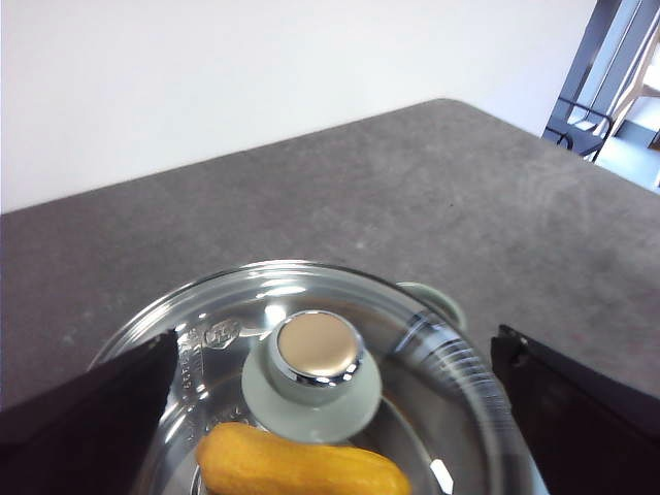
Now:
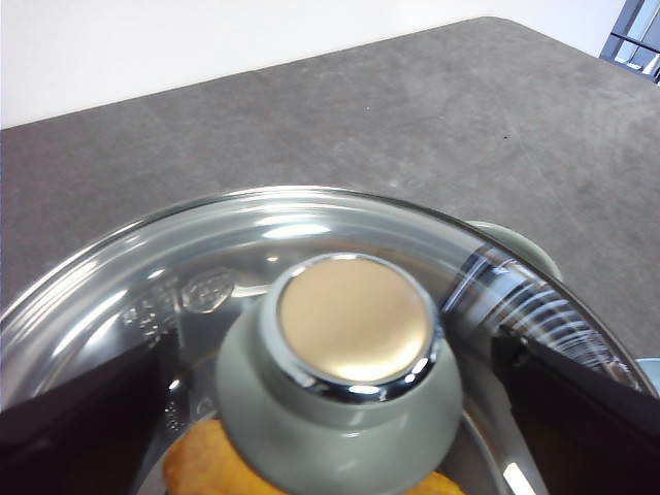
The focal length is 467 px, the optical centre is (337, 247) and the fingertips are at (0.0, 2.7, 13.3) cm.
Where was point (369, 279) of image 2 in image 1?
[327, 326]
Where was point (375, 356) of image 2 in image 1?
[328, 364]
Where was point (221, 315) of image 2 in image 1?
[233, 350]
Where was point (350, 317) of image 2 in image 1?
[316, 345]
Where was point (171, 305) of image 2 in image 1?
[199, 343]
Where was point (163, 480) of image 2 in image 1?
[196, 462]
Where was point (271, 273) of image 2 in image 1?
[265, 322]
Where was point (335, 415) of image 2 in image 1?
[309, 395]
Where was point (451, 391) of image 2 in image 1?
[372, 385]
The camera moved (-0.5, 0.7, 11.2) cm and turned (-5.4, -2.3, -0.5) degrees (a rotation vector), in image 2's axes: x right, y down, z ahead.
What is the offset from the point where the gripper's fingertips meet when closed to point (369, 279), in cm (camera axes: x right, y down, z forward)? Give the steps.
In image 1: (327, 326)
Lens distortion: small
Without the rotation = (327, 326) rotated by (5.4, 2.3, 0.5) degrees = (345, 281)
Shift in x = 345 - 369 = -24 px
Pixels from centre = 345 - 337 = 8 px
Depth = (focal length * move right - pixels from centre * move ahead) / shift = (467 * (-0.5) - 8 * 11.2) / (-24) = (-233.5 - 89.6) / (-24) = -323.1 / (-24) = 13.5 cm
Right of the camera = (x - centre x) * depth / focal length = (369 - 337) * 13.5 / 467 = 0.9 cm
Down from the camera = (y - centre y) * depth / focal length = (279 - 247) * 13.5 / 467 = 0.9 cm
From the fingertips = (right, down, depth) - fingertips = (0.9, 0.9, 13.5) - (0.0, 2.7, 13.3) = (0.9, -1.8, 0.2) cm
If I closed now, would that point be between the fingertips? maybe
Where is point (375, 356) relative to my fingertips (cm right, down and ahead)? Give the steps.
In image 1: (328, 364)
Lens distortion: small
Without the rotation = (328, 364) rotated by (5.4, 2.3, 0.5) degrees = (346, 318)
Shift in y = 318 - 356 = -38 px
Pixels from centre = 318 - 247 = 71 px
Depth = (focal length * move down - pixels from centre * move ahead) / shift = (467 * 0.7 - 71 * 11.2) / (-38) = (326.9 - 795.2) / (-38) = -468.3 / (-38) = 12.3 cm
Right of the camera = (x - centre x) * depth / focal length = (375 - 337) * 12.3 / 467 = 1.0 cm
Down from the camera = (y - centre y) * depth / focal length = (356 - 247) * 12.3 / 467 = 2.9 cm
From the fingertips = (right, down, depth) - fingertips = (1.0, 2.9, 12.3) - (0.0, 2.7, 13.3) = (1.0, 0.2, -1.0) cm
If I closed now, would that point be between the fingertips? yes
